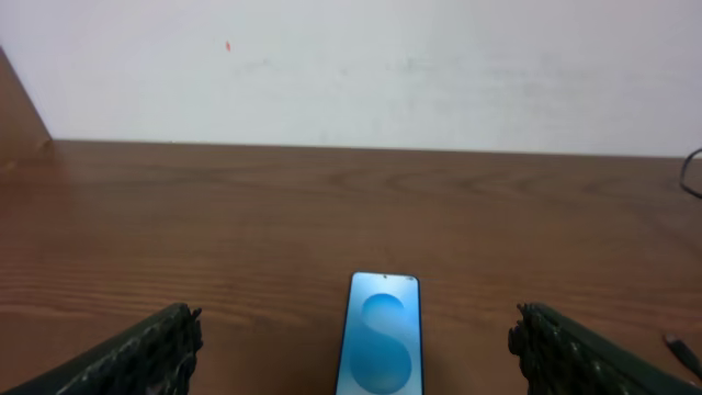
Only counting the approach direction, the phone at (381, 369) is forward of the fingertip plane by 14 cm.
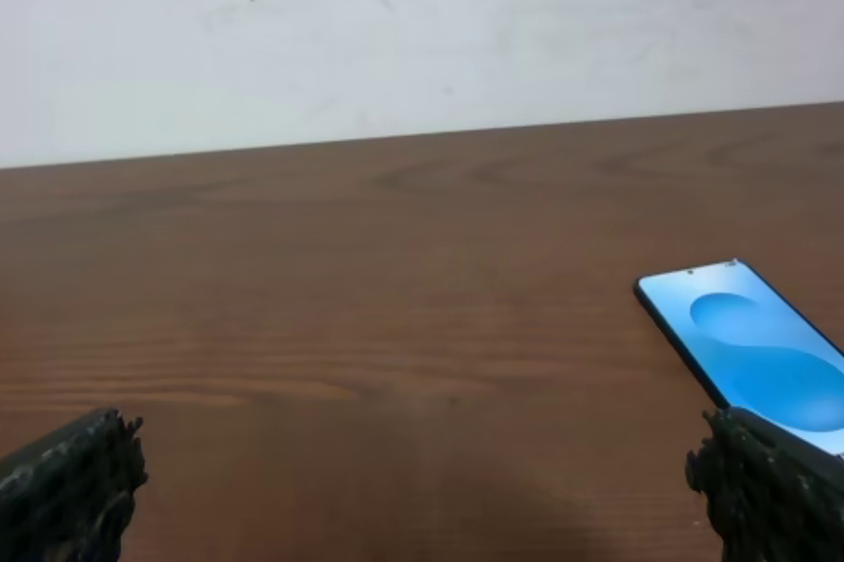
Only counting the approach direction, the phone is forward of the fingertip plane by 17 cm.
